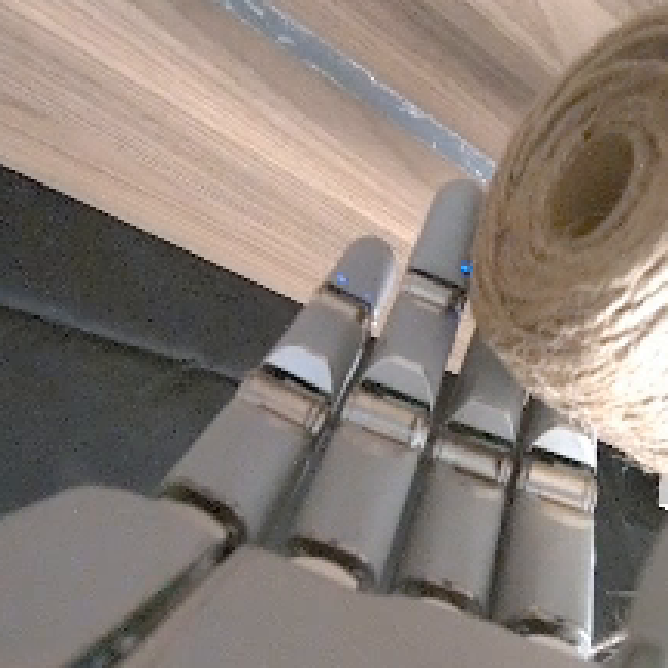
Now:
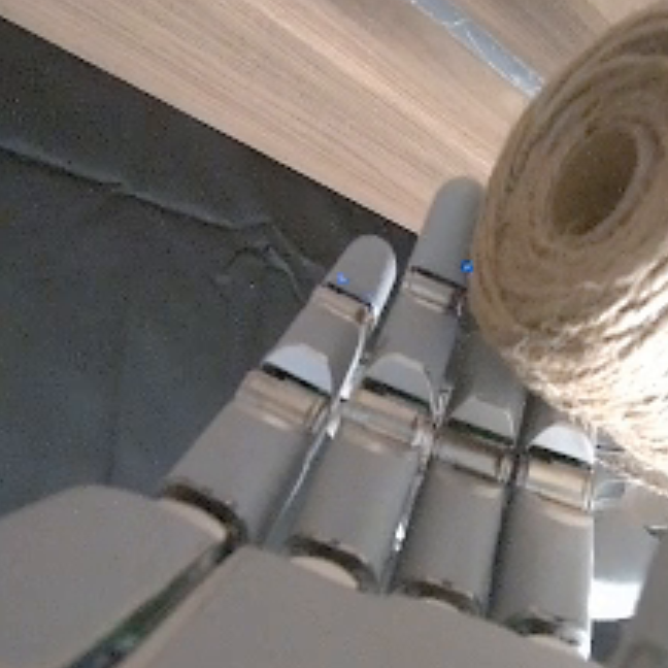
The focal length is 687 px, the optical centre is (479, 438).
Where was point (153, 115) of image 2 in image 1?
[232, 291]
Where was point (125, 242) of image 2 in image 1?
[195, 417]
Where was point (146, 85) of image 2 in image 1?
[227, 263]
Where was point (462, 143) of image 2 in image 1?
hidden
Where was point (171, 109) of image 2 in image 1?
[250, 284]
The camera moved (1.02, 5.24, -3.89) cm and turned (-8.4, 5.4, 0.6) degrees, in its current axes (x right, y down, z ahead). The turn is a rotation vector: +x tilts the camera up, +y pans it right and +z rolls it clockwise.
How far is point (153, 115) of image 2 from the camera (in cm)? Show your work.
In image 1: (232, 291)
Lens distortion: small, but non-square pixels can throw off triangulation
Estimated depth: about 53.6 cm
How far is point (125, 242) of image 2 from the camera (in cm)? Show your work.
In image 1: (195, 417)
Lens distortion: small, but non-square pixels can throw off triangulation
Estimated depth: about 52.0 cm
